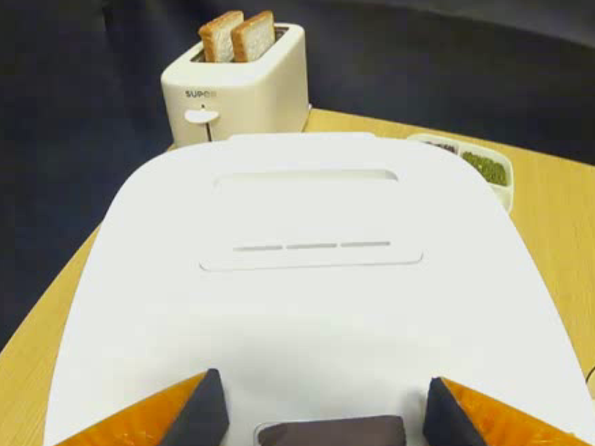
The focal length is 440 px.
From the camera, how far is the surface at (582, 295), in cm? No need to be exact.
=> 36 cm
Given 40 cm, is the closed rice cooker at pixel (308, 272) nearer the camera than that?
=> yes
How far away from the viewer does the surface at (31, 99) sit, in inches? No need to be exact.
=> 23 in
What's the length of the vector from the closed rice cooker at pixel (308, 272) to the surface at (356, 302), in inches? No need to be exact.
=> 1 in
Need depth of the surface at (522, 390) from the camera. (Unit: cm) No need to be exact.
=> 14 cm
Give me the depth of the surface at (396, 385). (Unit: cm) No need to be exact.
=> 15 cm
